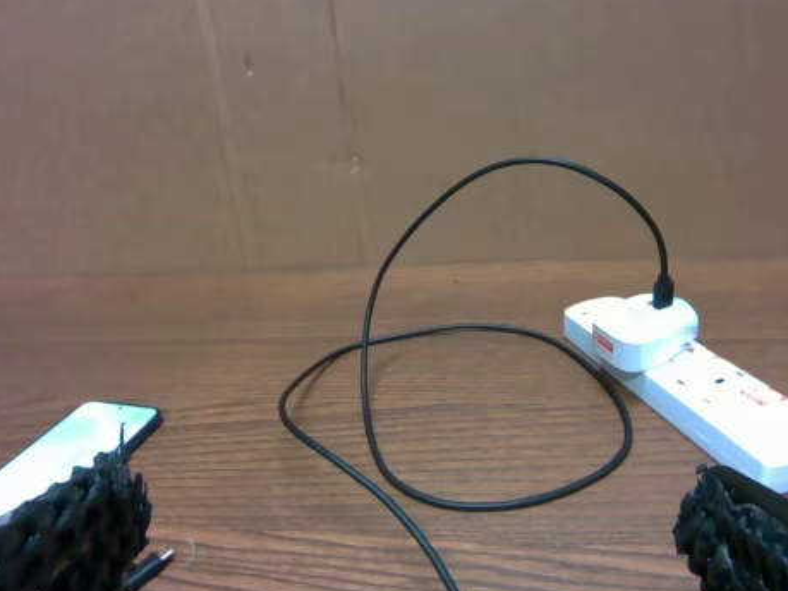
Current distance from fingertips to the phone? About 39.6 centimetres
